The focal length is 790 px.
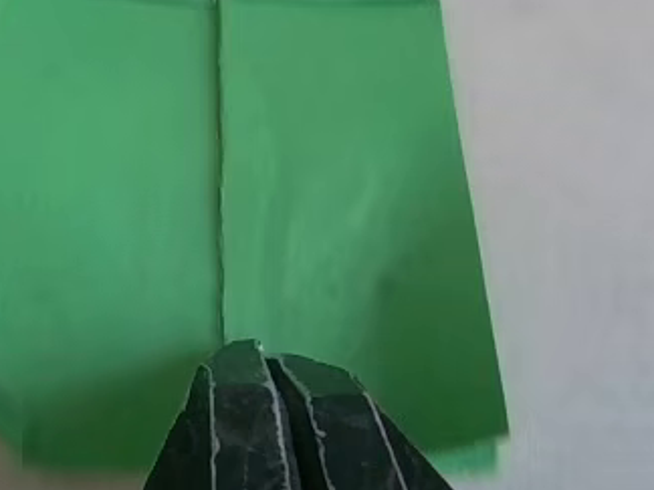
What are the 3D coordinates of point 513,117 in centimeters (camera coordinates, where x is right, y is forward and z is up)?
(2.9, 13.0, 2.0)

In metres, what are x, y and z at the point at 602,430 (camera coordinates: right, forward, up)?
(0.037, 0.111, -0.025)

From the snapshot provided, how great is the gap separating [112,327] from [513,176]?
6.5cm

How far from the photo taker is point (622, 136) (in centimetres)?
12.9

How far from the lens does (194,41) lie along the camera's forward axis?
0.401 feet

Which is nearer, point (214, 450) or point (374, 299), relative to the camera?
point (214, 450)

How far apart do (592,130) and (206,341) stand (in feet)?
0.23

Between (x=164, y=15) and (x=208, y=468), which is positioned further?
(x=164, y=15)

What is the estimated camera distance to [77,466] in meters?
0.10

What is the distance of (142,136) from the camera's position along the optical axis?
4.54 inches

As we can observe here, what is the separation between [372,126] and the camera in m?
0.12

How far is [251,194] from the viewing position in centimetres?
11.3

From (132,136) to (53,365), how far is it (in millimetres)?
36

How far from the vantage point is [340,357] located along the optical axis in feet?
0.35

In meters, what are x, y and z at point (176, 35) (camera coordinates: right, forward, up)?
(-0.023, 0.122, 0.033)

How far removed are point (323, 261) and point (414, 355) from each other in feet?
0.06

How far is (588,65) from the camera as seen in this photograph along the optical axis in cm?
13.4

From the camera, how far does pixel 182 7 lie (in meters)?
0.12

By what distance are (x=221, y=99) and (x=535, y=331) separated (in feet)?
0.19
